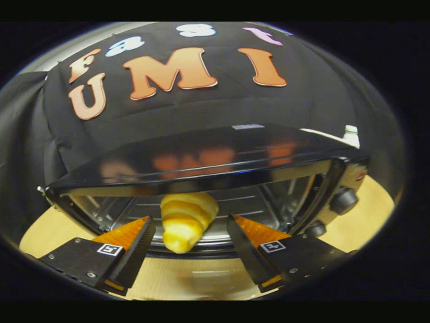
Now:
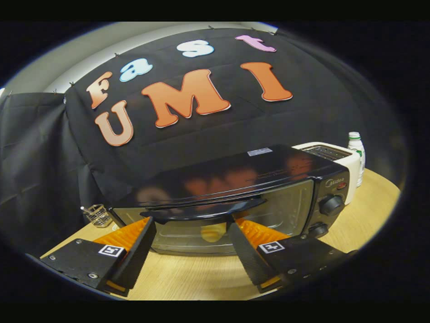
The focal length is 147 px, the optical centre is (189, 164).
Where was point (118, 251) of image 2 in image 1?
on the gripper
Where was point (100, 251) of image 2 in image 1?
on the gripper
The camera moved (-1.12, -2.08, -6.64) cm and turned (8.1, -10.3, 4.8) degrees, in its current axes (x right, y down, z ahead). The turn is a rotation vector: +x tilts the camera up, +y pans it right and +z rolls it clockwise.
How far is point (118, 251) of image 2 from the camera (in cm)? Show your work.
Same point in image 1: it moves with the camera, so can't triangulate
Depth ≈ 6.7 cm
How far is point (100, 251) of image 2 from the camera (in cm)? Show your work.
Same point in image 1: it moves with the camera, so can't triangulate
Depth ≈ 6.1 cm
